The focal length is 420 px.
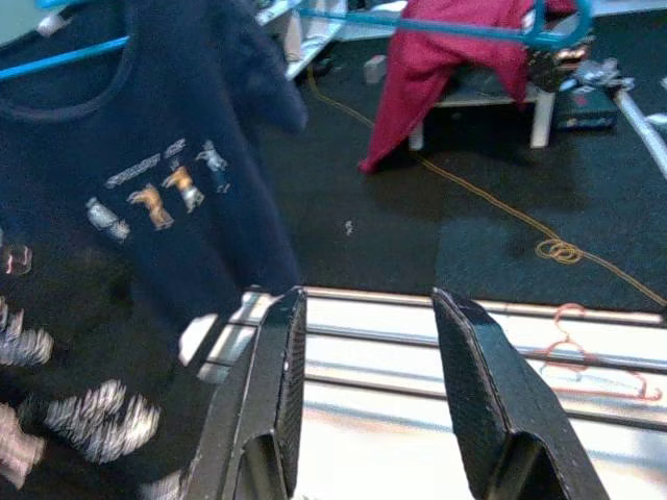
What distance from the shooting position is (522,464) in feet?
0.23

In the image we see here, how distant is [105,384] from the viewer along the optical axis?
1.075ft

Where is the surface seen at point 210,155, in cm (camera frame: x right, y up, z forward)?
(-15.7, 11.4, 53.9)

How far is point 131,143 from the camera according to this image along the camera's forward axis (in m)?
0.48

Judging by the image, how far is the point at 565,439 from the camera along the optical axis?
0.223 ft

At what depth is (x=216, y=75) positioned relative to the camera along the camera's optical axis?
0.49 metres

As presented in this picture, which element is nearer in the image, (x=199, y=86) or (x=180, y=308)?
(x=199, y=86)

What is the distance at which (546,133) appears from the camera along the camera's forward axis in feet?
4.68

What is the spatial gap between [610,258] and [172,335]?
100.1 cm

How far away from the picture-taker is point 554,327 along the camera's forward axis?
0.91m

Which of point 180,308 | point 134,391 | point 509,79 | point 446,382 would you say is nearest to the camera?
point 446,382

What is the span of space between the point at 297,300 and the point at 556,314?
980mm

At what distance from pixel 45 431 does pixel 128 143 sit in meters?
0.30

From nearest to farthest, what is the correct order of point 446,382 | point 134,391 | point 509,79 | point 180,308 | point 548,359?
point 446,382
point 134,391
point 180,308
point 548,359
point 509,79

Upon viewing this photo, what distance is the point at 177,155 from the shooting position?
52.0cm

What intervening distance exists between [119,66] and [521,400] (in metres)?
0.49

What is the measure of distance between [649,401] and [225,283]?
31.12 inches

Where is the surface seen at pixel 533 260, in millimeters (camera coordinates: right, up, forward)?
(498, -38, 1058)

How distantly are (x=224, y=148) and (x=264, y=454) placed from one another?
51.2 centimetres

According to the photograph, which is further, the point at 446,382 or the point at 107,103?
the point at 107,103

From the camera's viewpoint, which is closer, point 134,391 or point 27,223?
point 134,391

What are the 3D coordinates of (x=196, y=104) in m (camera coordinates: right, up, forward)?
(-0.156, 0.161, 0.483)

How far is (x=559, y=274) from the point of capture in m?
1.01
